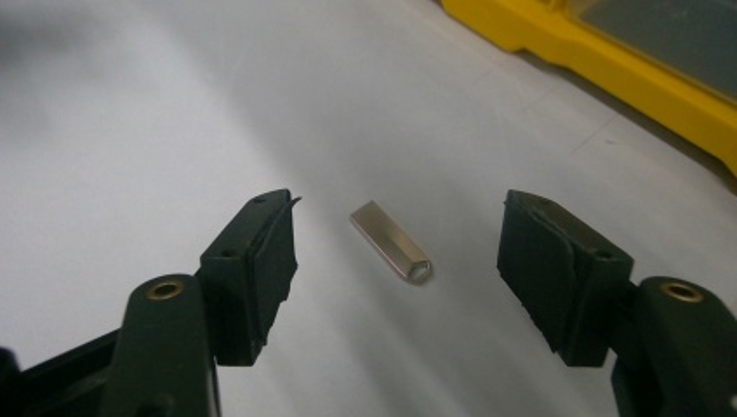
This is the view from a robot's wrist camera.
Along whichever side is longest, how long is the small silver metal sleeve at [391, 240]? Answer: Approx. 3.8 centimeters
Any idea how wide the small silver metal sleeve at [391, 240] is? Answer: Approx. 1.3 centimeters
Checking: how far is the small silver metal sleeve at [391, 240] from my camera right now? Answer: Approx. 14.6 centimeters
